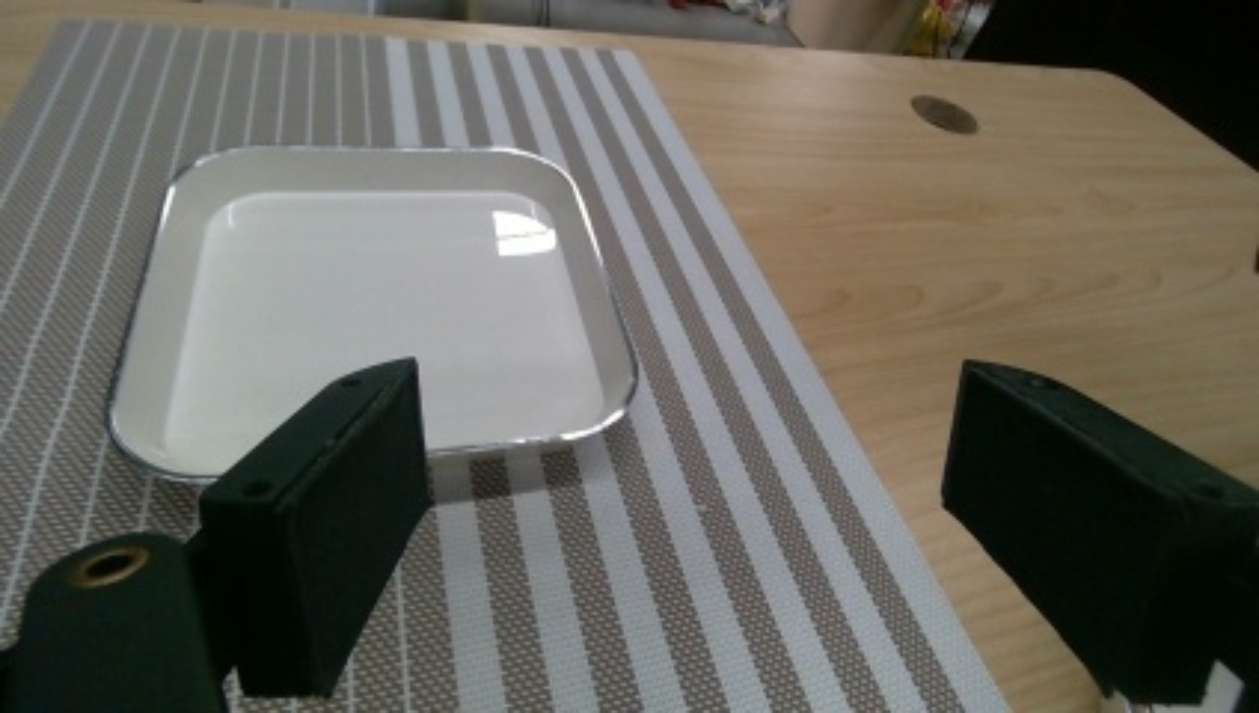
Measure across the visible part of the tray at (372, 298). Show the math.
Physical size ≈ 15.1 cm
Edge pixels: (132, 323), (605, 274)
Size in the image = sqrt((605 - 132)^2 + (323 - 274)^2) = 476 px
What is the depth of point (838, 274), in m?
0.30
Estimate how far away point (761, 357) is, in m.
0.26
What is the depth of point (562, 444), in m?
0.20
